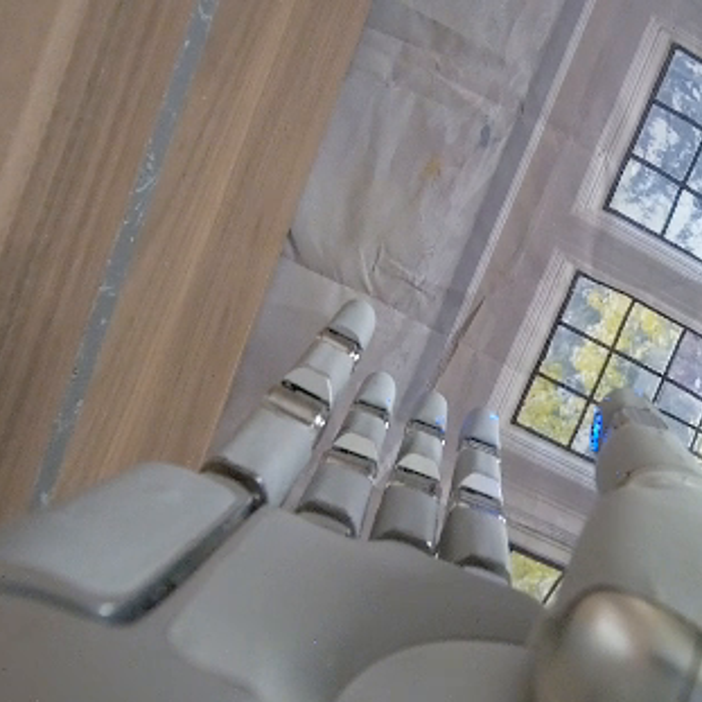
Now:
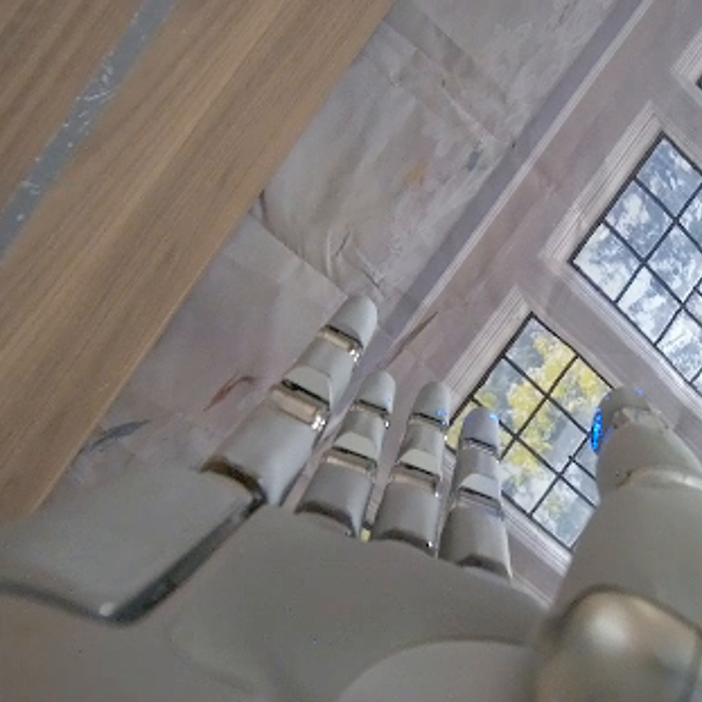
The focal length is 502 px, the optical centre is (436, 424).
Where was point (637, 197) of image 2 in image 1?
[662, 120]
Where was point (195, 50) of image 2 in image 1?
[216, 112]
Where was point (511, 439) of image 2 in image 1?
[585, 402]
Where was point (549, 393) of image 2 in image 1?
[614, 347]
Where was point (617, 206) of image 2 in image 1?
[642, 136]
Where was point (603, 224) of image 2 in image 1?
[632, 159]
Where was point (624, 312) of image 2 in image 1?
[673, 242]
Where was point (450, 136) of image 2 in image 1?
[456, 119]
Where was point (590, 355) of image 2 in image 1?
[647, 296]
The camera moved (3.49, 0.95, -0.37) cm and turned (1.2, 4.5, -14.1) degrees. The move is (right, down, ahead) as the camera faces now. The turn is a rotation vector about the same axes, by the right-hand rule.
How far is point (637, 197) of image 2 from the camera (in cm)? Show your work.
Same point in image 1: (662, 120)
Lens distortion: small, but non-square pixels can throw off triangulation
Estimated depth ≈ 55.9 cm
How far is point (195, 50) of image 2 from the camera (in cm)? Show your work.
Same point in image 1: (216, 112)
Lens distortion: small, but non-square pixels can throw off triangulation
Estimated depth ≈ 31.0 cm
